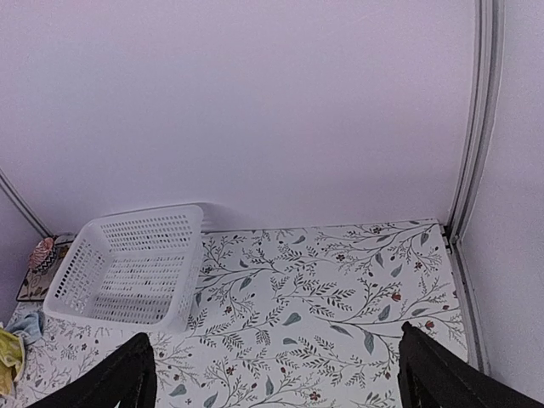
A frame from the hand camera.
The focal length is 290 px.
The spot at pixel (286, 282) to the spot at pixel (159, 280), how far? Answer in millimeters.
Around 272 mm
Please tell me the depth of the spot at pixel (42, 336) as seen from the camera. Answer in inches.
Around 19.9 in
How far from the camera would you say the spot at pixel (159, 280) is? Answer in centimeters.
Around 56.5 cm
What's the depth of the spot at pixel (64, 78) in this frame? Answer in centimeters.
Around 40.3 cm
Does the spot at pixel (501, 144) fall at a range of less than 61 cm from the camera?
Yes
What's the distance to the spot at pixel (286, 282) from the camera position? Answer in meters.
Around 0.501 m
